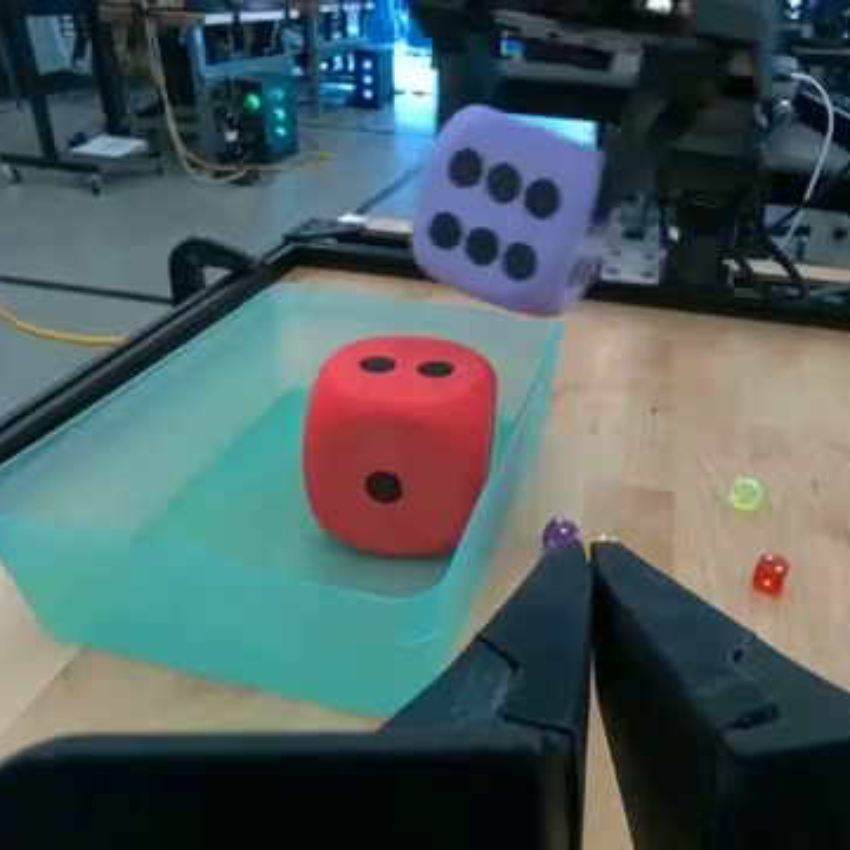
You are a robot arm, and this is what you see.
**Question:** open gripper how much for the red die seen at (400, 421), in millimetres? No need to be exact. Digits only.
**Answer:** 77

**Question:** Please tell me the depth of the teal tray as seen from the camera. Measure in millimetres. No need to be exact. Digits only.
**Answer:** 269

